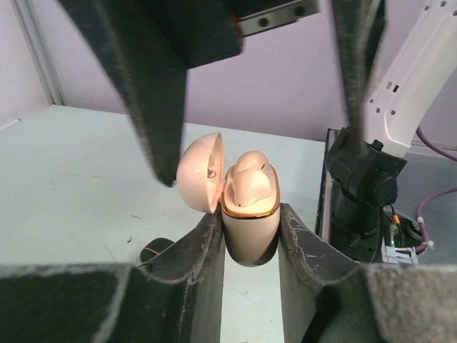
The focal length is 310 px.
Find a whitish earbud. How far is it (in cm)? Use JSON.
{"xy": [250, 182], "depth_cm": 11.0}
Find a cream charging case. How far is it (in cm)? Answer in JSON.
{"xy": [208, 187], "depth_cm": 10.8}
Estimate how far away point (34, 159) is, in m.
0.584
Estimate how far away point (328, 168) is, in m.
0.408
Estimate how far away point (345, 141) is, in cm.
38.4
